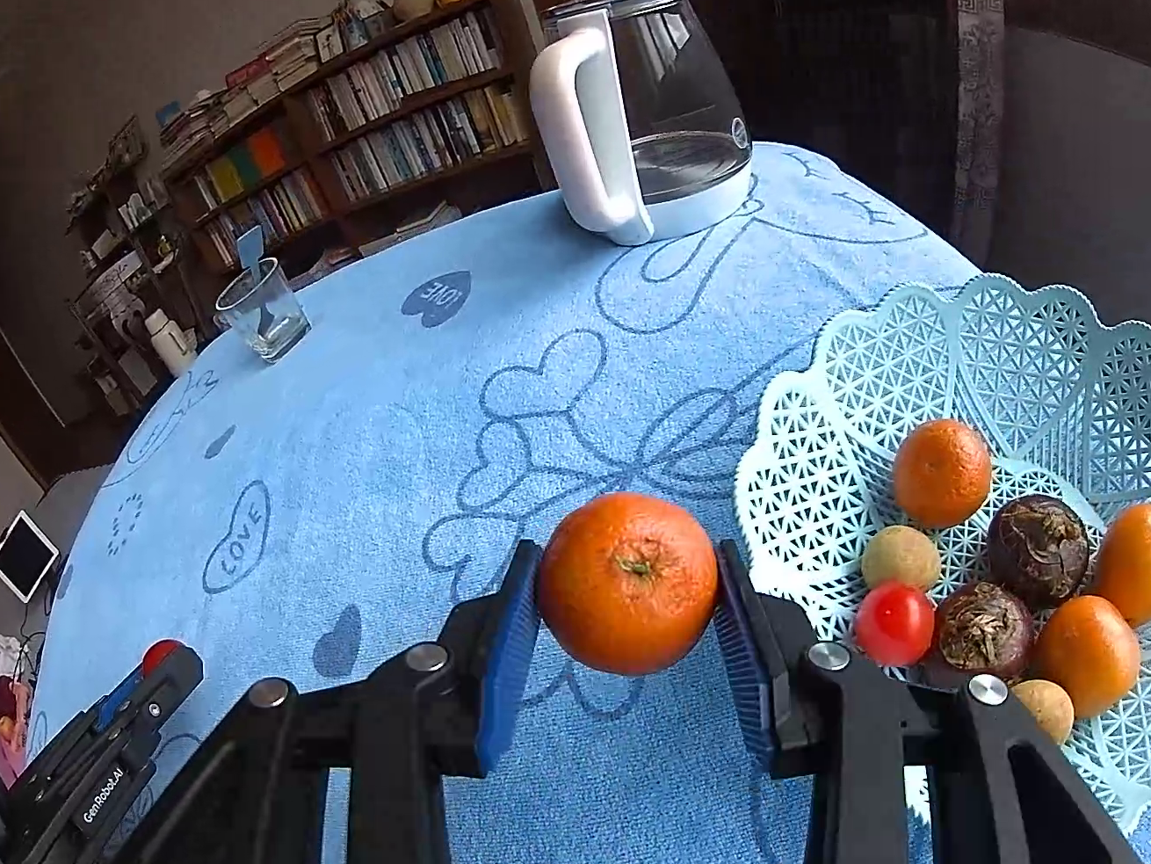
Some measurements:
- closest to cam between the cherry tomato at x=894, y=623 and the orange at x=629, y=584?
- The orange sits closer.
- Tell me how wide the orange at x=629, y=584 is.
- 1.4 inches, roughly.
